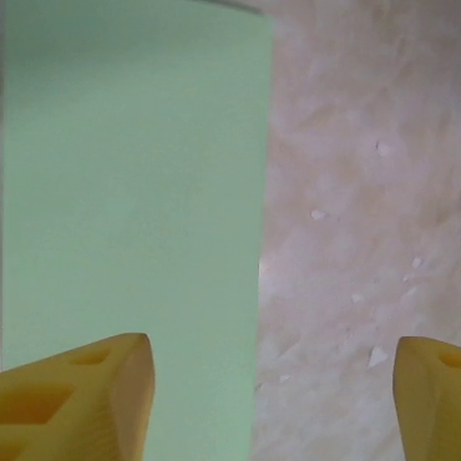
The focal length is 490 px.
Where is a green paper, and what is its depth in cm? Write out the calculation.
Position in the image: (135, 96)
Edge pixels: (2, 218), (261, 230)
Apparent size = √((261 − 2)² + (230 − 218)²) = 259 px
Physical size ≈ 10.1 cm
Depth = focal length × physical size ÷ apparent size = 490 × 10.1 ÷ 259 = 19.1 cm
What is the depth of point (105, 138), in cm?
17.4
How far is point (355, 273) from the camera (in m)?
0.25
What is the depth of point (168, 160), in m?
0.19
